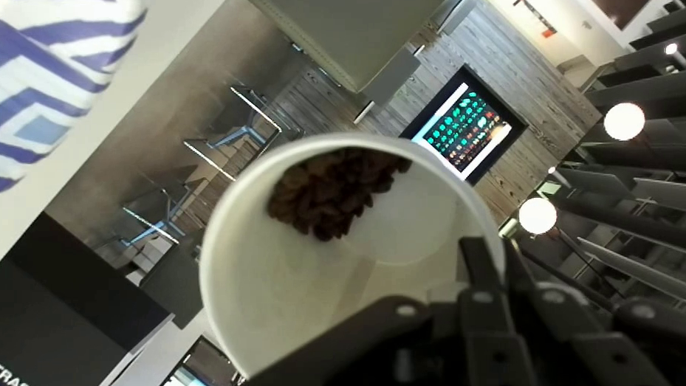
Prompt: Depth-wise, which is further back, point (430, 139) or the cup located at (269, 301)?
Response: point (430, 139)

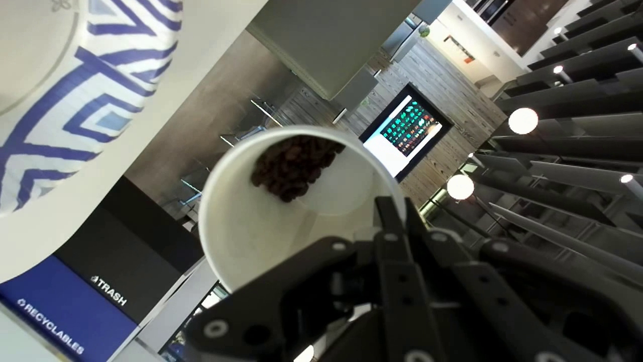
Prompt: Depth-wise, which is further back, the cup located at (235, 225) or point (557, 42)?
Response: point (557, 42)

